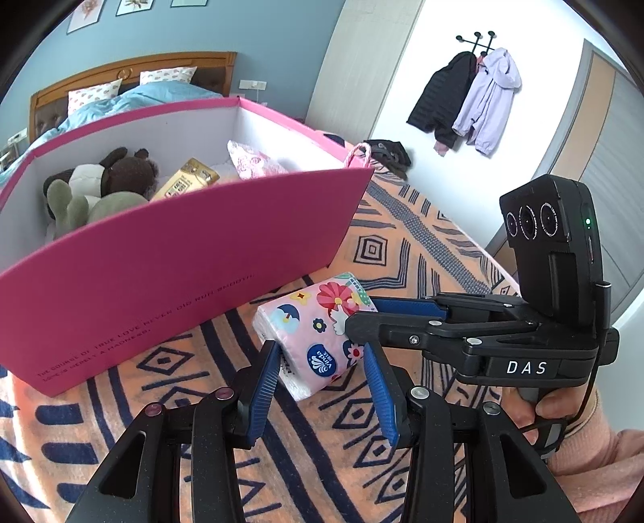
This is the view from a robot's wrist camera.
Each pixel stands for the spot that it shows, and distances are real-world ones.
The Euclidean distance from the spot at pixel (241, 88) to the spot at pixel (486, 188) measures 2.015 m.
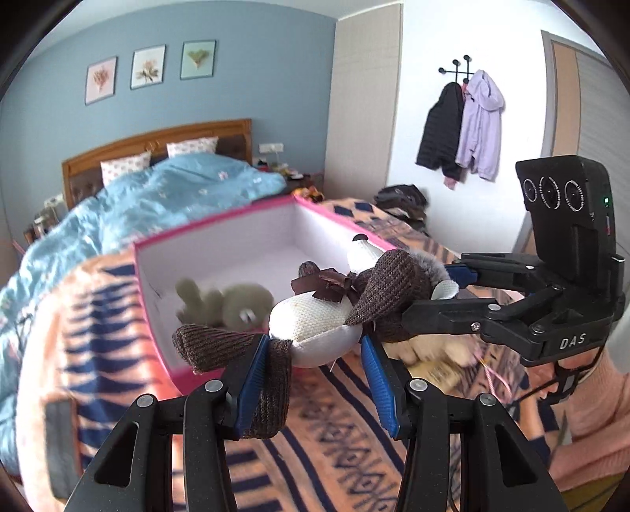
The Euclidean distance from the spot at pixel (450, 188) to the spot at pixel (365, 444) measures 1.670 m.
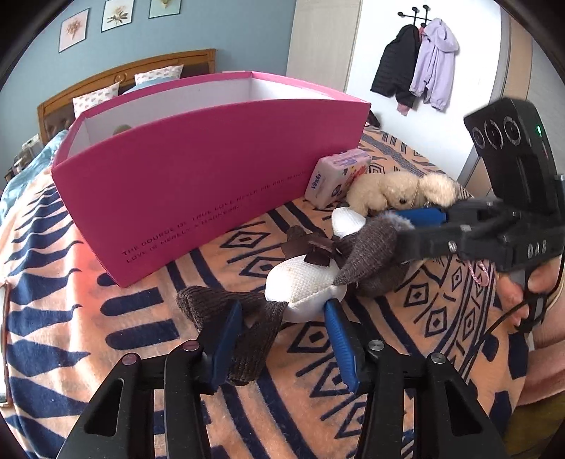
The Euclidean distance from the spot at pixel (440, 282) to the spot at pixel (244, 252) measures 0.189 m.
